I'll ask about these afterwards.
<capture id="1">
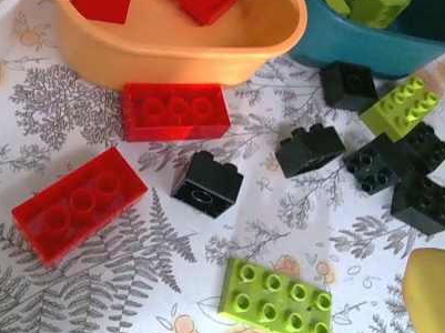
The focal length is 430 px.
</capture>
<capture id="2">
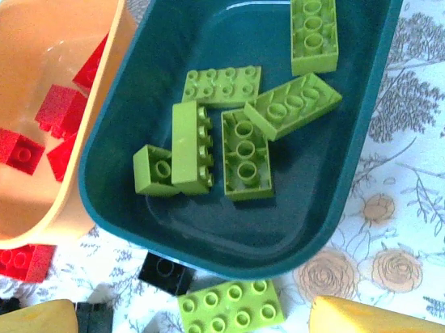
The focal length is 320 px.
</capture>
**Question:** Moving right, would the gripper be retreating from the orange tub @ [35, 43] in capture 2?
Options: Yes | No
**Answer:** Yes

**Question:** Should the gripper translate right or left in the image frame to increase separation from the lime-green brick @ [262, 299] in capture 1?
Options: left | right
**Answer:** left

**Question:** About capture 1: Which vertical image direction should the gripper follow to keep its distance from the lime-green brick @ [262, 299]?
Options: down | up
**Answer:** up

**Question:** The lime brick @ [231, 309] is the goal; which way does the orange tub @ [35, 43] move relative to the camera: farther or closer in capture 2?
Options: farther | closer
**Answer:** closer

